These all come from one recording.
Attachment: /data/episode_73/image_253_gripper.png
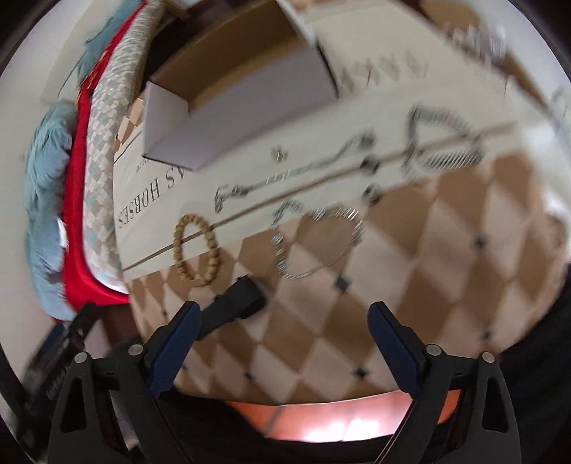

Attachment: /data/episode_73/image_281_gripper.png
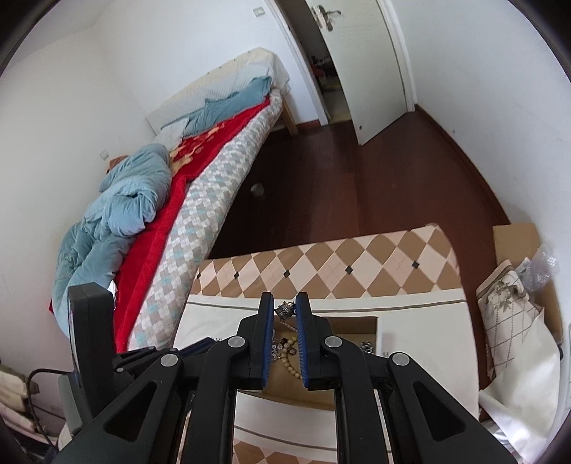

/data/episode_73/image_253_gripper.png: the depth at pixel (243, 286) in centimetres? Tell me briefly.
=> Pixel (243, 286) sits 17.6 centimetres from the camera.
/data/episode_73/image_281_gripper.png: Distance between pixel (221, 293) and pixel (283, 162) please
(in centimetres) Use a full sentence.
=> Taking depth into account, pixel (221, 293) and pixel (283, 162) are 141.2 centimetres apart.
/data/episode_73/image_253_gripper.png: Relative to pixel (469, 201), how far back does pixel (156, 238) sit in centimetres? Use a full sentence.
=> Compared with pixel (469, 201), pixel (156, 238) is farther from the lens by 13.8 centimetres.
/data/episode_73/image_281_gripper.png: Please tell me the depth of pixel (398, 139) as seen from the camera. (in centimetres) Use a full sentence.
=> Relative to the camera, pixel (398, 139) sits at a depth of 131.0 centimetres.
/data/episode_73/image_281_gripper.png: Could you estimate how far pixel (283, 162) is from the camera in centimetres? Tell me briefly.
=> The camera is separated from pixel (283, 162) by 165.2 centimetres.
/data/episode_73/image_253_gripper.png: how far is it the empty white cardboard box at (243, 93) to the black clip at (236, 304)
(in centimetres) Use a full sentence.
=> The 3D distance between the empty white cardboard box at (243, 93) and the black clip at (236, 304) comes to 16.2 centimetres.
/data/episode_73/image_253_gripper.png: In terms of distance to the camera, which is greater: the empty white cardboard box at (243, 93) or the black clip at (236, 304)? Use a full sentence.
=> Of the two, the empty white cardboard box at (243, 93) and the black clip at (236, 304), the farther is the black clip.
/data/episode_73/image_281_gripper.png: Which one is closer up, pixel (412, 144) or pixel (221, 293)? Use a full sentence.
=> From the camera's viewpoint, the closer of pixel (412, 144) and pixel (221, 293) is pixel (221, 293).
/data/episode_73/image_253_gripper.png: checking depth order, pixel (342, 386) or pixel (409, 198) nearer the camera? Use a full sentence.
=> Of pixel (409, 198) and pixel (342, 386), the one nearer the lens is pixel (409, 198).
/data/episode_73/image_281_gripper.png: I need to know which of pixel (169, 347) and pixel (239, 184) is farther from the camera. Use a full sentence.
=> Of pixel (169, 347) and pixel (239, 184), the one with the larger depth is pixel (239, 184).
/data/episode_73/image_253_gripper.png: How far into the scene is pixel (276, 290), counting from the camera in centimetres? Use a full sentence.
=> Relative to the camera, pixel (276, 290) sits at a depth of 19.1 centimetres.
